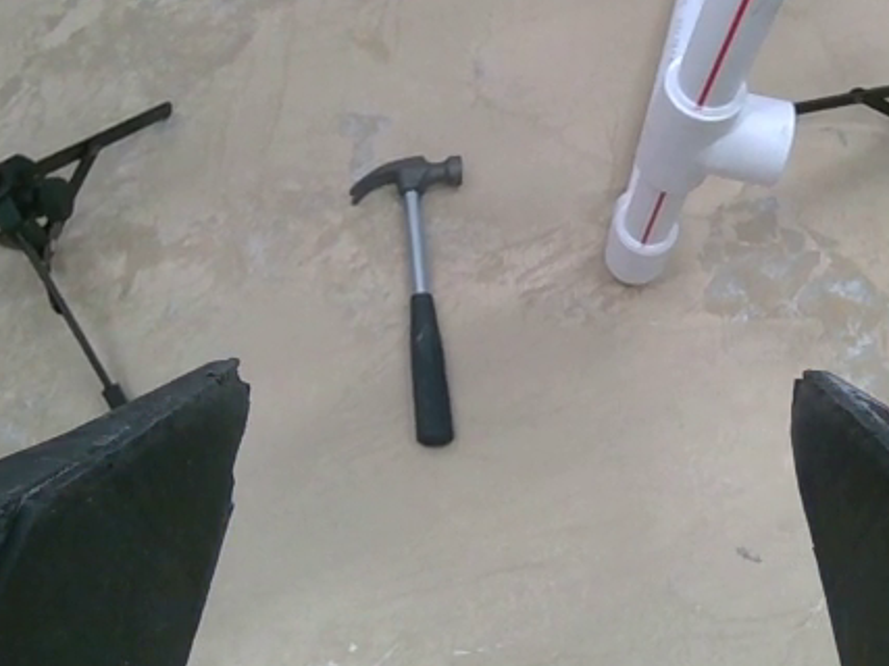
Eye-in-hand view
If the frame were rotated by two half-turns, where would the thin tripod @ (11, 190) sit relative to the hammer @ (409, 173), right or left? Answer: Left.
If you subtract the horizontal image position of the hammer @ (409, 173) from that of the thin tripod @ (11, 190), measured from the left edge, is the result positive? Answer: No.
